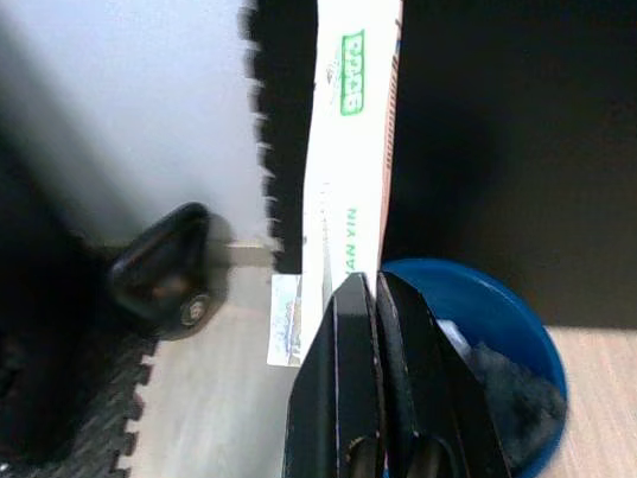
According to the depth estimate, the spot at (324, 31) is 13.1 centimeters from the camera.
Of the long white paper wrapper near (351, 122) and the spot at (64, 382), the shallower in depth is the long white paper wrapper near (351, 122).
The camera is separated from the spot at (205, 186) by 83.7 centimeters.
